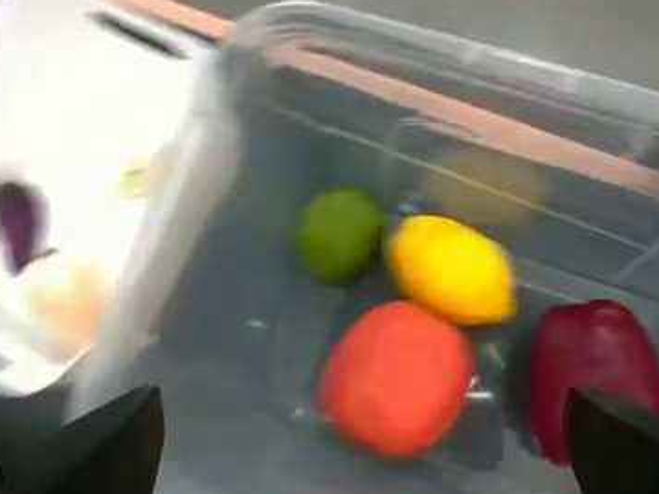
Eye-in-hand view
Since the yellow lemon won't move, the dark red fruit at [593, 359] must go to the left in the image to meet it.
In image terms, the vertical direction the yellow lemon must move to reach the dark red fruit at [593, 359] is down.
